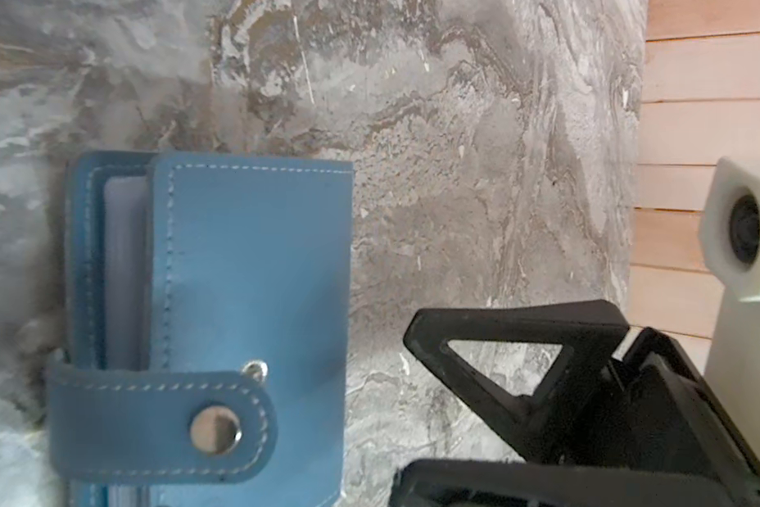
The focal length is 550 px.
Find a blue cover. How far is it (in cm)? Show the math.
Position in the image: (248, 230)
Edge pixels: (46, 377), (344, 389)
Span in the image = sqrt((344 - 46)**2 + (389 - 377)**2) = 298 px
Physical span ~ 8.0 cm
Depth = focal length * physical span / span in the image = 550 * 8.0 / 298 = 14.8 cm
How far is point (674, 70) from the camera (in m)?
0.65
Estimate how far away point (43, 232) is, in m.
0.12
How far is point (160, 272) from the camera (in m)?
0.12
